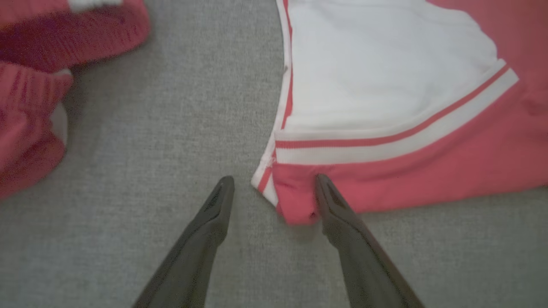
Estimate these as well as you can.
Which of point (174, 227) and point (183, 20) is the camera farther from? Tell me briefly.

My answer is point (183, 20).

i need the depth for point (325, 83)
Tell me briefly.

0.116 m or so.

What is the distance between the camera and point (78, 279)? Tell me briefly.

That's 0.091 m.

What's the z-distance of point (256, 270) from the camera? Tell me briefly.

Its depth is about 0.101 m.

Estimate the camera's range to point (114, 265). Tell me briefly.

Maybe 0.093 m.

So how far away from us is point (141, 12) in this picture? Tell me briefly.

Close to 0.098 m.

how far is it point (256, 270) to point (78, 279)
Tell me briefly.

Somewhere around 0.082 m.

